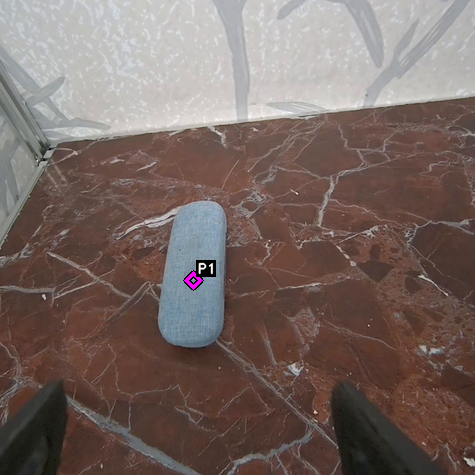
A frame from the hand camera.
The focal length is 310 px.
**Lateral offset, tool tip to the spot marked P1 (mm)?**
left: 5 millimetres

